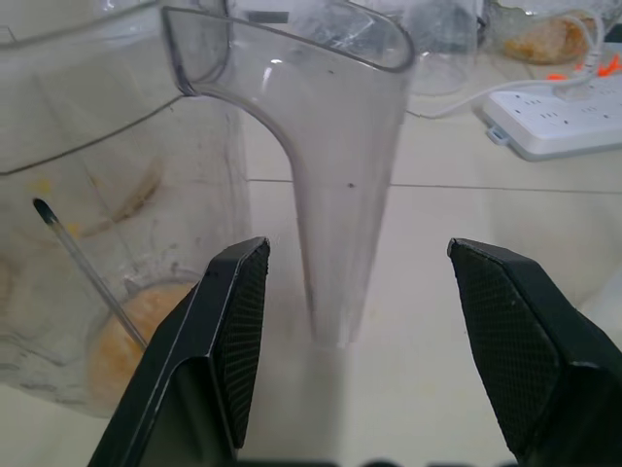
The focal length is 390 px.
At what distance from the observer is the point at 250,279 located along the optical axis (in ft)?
0.258

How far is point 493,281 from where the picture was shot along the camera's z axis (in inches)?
3.06

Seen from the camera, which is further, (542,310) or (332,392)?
(332,392)

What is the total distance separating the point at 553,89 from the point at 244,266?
0.426m

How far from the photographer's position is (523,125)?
1.100 ft

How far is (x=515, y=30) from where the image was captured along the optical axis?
449 millimetres

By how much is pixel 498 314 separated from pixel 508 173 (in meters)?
0.284

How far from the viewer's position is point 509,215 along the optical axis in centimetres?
28.1

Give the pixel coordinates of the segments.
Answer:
[125, 337]

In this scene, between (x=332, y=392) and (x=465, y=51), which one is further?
(x=465, y=51)

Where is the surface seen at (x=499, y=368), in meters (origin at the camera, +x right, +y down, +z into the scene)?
(0.038, 0.027, 0.076)

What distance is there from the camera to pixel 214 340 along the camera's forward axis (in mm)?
61

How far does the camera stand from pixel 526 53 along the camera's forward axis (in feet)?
1.490

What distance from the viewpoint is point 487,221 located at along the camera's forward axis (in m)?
0.276

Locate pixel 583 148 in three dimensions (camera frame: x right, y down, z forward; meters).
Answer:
(0.247, -0.075, 0.343)

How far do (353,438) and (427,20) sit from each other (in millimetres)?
415

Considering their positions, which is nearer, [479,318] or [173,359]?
[173,359]

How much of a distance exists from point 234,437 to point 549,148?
361mm
